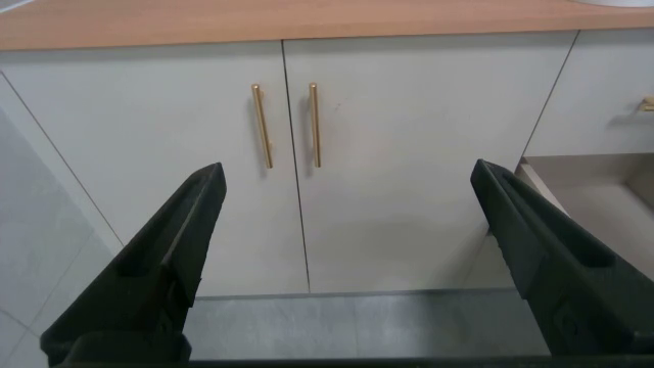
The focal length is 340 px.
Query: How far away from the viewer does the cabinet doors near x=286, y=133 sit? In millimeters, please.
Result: approximately 545 mm
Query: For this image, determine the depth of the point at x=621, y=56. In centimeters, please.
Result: approximately 47.3 cm
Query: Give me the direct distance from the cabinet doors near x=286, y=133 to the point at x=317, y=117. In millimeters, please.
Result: approximately 74 mm
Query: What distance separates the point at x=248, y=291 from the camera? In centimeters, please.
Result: approximately 87.4 cm
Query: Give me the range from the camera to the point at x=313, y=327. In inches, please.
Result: approximately 36.7 in
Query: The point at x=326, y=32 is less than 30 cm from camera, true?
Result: no
